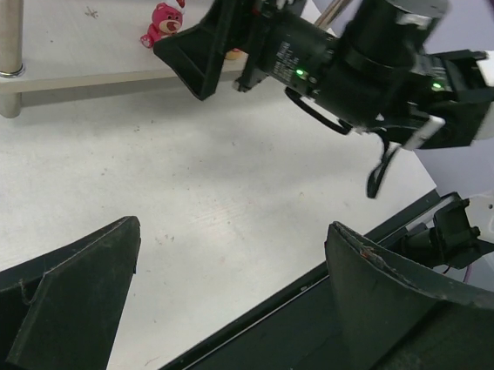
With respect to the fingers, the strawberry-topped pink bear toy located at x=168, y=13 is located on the left.
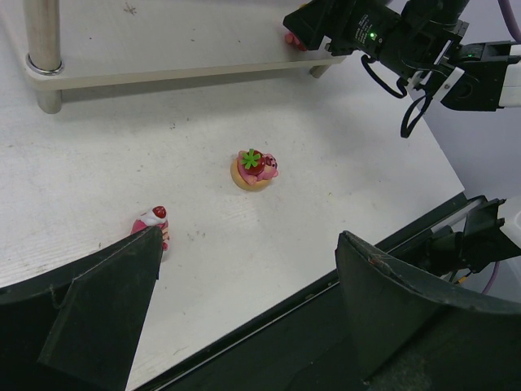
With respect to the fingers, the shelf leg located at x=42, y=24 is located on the left.
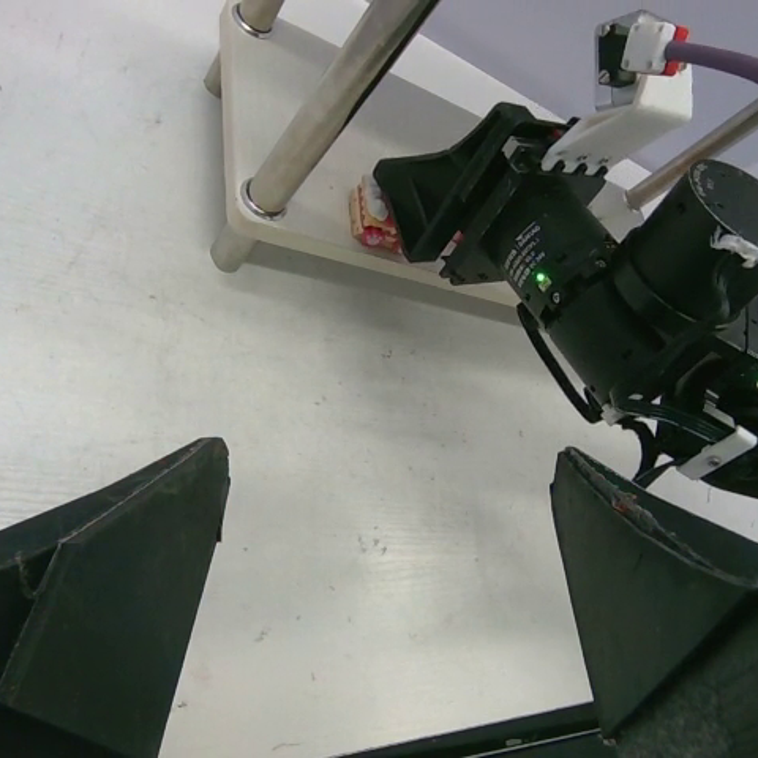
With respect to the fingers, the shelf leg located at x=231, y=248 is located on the left.
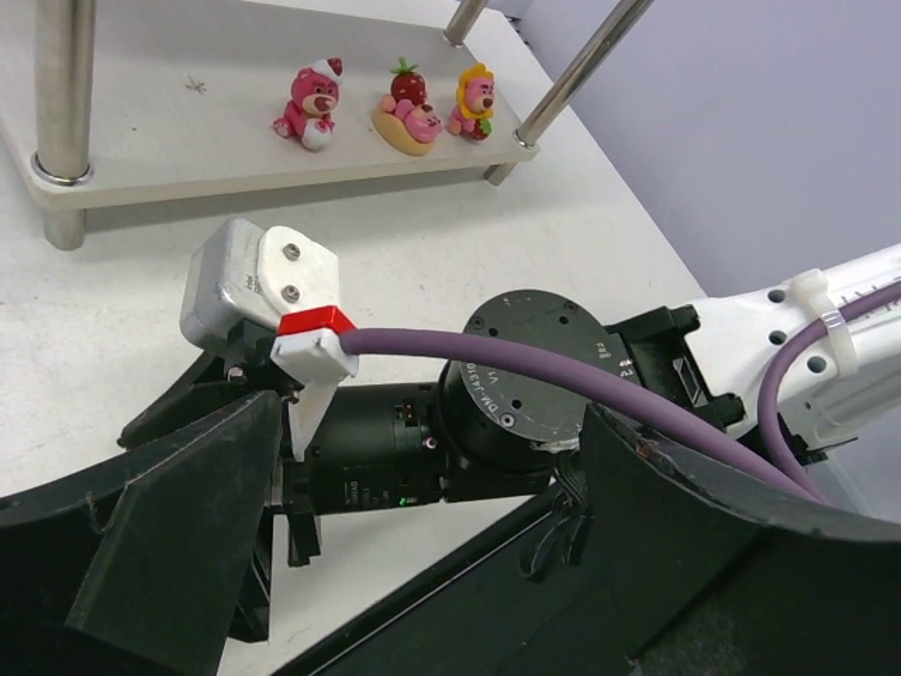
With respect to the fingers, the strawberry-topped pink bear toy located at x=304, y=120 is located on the left.
